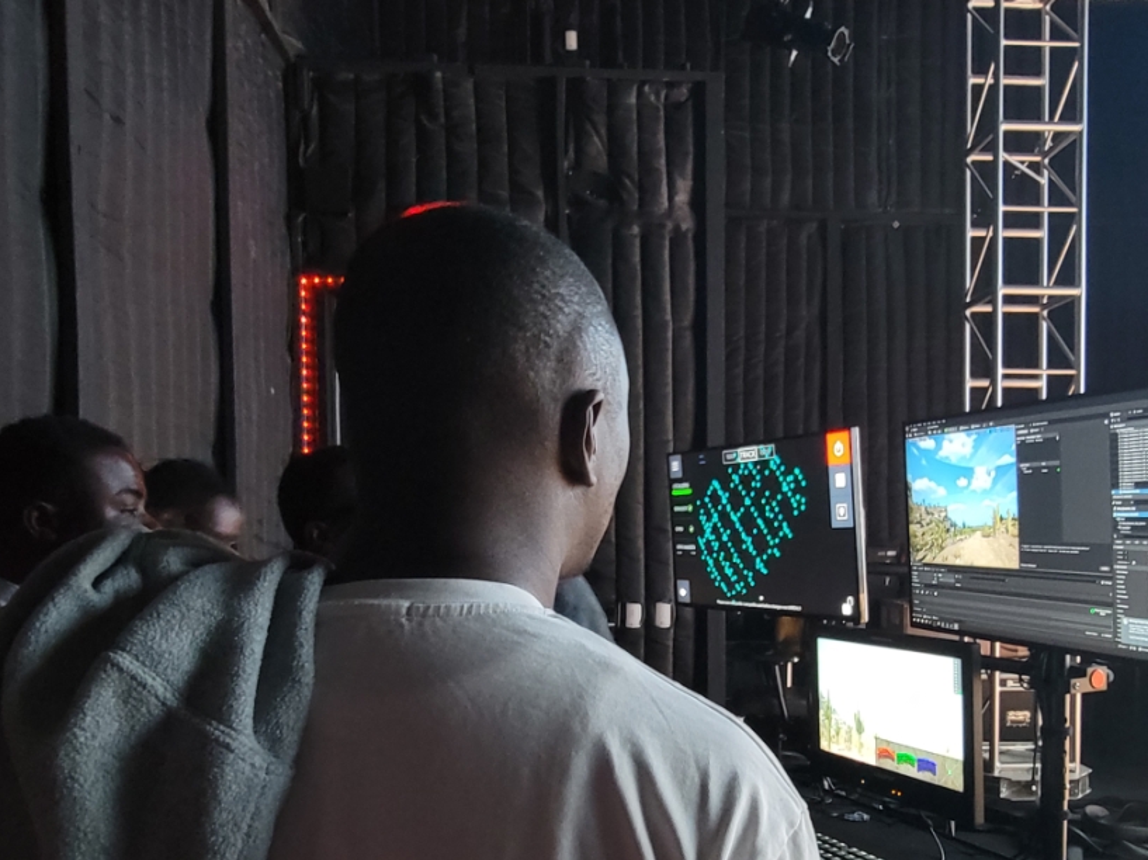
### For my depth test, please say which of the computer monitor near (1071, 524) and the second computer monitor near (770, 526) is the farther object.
The second computer monitor.

